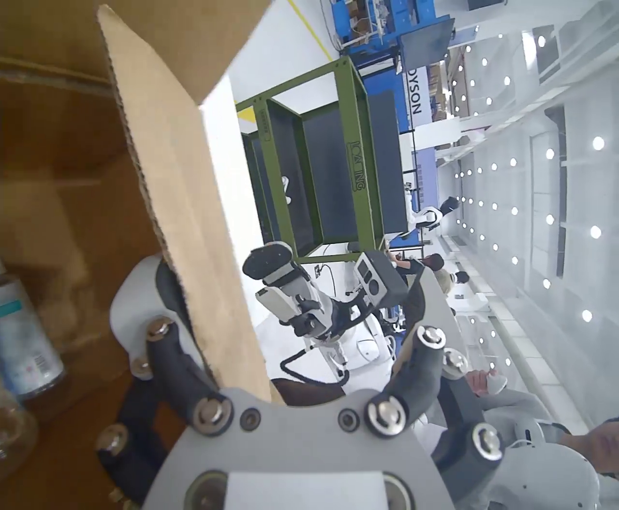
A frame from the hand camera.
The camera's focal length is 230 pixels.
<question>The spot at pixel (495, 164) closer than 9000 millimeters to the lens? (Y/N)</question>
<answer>Y.</answer>
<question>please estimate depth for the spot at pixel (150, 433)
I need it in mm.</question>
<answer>It's 70 millimeters away.</answer>
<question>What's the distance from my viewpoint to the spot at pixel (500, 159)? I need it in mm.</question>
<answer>Somewhere near 5506 millimeters.</answer>
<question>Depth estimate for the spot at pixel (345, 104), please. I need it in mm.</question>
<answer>764 millimeters, roughly.</answer>
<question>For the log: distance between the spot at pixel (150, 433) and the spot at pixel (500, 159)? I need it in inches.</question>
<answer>It comes to 308.1 inches.</answer>
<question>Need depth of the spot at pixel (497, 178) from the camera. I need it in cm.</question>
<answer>The camera is 568.8 centimeters from the spot at pixel (497, 178).</answer>
